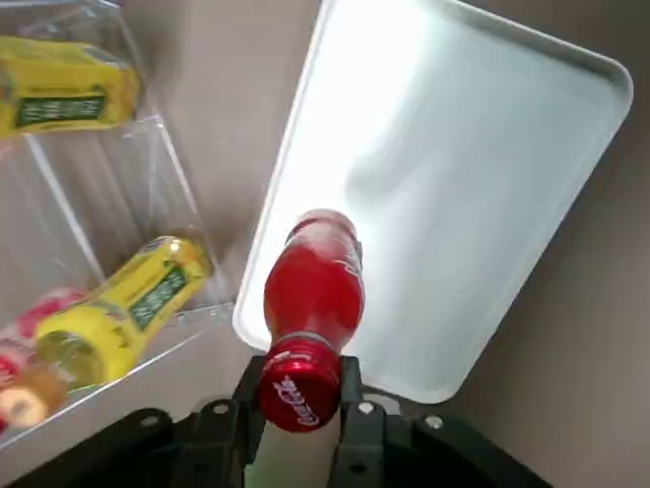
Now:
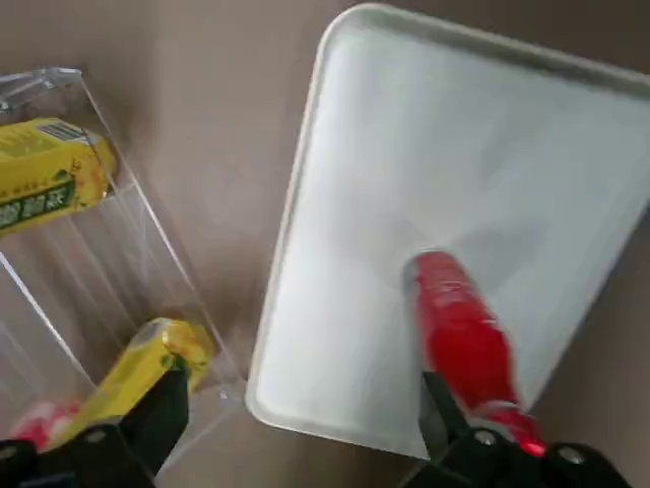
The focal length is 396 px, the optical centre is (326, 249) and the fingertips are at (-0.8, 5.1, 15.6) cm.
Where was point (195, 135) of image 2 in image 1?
[211, 75]
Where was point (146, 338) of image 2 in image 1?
[152, 248]
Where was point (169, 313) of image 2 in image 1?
[173, 233]
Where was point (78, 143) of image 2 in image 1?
[111, 67]
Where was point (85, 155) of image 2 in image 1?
[116, 77]
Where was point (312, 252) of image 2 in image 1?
[300, 192]
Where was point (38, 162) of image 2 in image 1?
[80, 72]
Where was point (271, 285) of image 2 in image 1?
[263, 218]
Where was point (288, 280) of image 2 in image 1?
[279, 214]
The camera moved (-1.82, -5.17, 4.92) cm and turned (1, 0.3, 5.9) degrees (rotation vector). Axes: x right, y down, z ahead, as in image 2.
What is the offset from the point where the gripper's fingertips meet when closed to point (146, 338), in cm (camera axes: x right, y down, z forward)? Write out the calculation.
Same point in image 1: (152, 248)
Lens distortion: small
Corrected for the turn = (152, 248) rotated by (-1, -0.3, -5.9) degrees = (151, 273)
Shift in y = 273 - 338 = -65 px
Pixels from centre = 273 - 249 = 24 px
Depth = (focal length * move down - pixels from centre * move ahead) / shift = (396 * (-5.17) - 24 * 4.92) / (-65) = (-2047.32 - 118.08) / (-65) = -2165.4 / (-65) = 33.3 cm
Right of the camera = (x - centre x) * depth / focal length = (146 - 326) * 33.3 / 396 = -15.1 cm
Down from the camera = (y - centre y) * depth / focal length = (338 - 249) * 33.3 / 396 = 7.5 cm
Offset = (right, down, depth) - fingertips = (-15.1, 7.5, 33.3) - (-0.8, 5.1, 15.6) = (-14.3, 2.4, 17.7) cm
Would closing now pinch that exact spot? no
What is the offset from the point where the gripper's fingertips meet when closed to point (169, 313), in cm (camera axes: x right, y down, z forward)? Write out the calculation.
Same point in image 1: (173, 233)
Lens distortion: small
Corrected for the turn = (173, 233) rotated by (-1, -0.3, -5.9) degrees = (170, 256)
Shift in y = 256 - 313 = -57 px
Pixels from centre = 256 - 249 = 7 px
Depth = (focal length * move down - pixels from centre * move ahead) / shift = (396 * (-5.17) - 7 * 4.92) / (-57) = (-2047.32 - 34.44) / (-57) = -2081.76 / (-57) = 36.5 cm
Right of the camera = (x - centre x) * depth / focal length = (169 - 326) * 36.5 / 396 = -14.5 cm
Down from the camera = (y - centre y) * depth / focal length = (313 - 249) * 36.5 / 396 = 5.9 cm
Offset = (right, down, depth) - fingertips = (-14.5, 5.9, 36.5) - (-0.8, 5.1, 15.6) = (-13.7, 0.8, 20.9) cm
Would closing now pinch that exact spot? no
